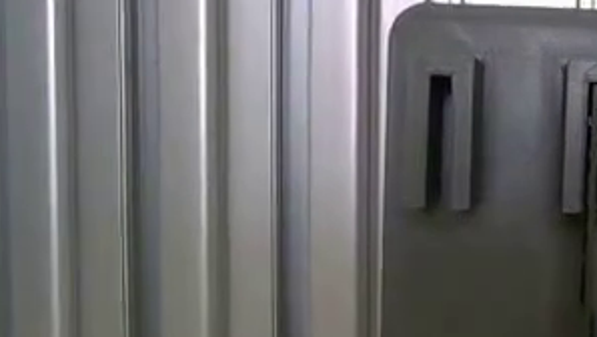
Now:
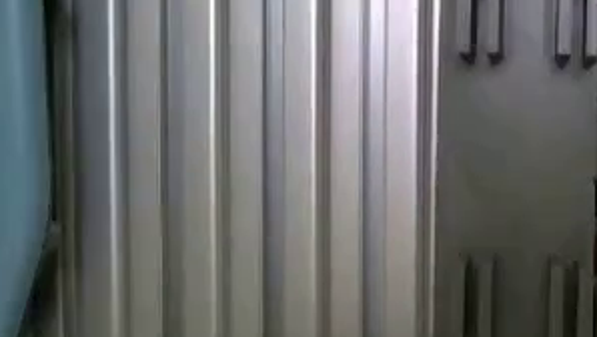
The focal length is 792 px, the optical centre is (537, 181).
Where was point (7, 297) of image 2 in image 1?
out of view
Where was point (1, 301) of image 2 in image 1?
out of view
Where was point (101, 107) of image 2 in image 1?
out of view
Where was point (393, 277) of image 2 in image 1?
out of view
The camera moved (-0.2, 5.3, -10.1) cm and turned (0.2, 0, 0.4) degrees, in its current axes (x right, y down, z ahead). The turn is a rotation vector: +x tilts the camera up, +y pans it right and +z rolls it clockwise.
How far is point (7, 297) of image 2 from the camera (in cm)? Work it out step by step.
Same point in image 1: out of view, so can't triangulate
Estimated depth: about 27.6 cm
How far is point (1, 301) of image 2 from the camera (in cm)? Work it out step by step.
Same point in image 1: out of view, so can't triangulate
Estimated depth: about 27.5 cm
